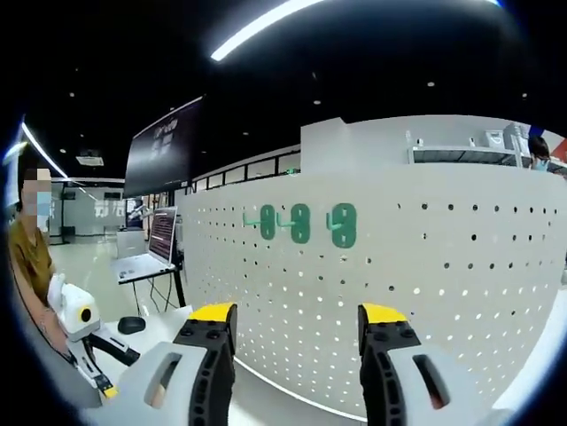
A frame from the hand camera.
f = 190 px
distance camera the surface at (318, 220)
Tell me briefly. The depth is 199 mm.
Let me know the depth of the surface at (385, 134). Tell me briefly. It's 2324 mm away.
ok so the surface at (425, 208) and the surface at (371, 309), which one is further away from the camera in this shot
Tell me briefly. The surface at (425, 208) is more distant.
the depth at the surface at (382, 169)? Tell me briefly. 158 mm.
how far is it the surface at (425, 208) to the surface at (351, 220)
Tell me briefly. About 74 mm, straight-line.
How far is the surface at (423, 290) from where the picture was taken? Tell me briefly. Approximately 135 mm.
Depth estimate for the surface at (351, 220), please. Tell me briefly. Looks like 178 mm.
